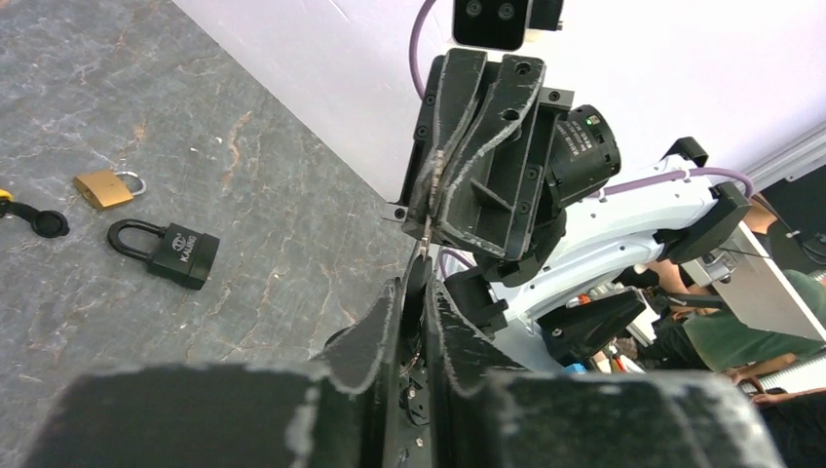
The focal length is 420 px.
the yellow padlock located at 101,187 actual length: 6.0 cm
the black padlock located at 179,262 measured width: 4.8 cm
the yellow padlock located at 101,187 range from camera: 38.4 cm
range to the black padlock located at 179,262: 38.2 cm
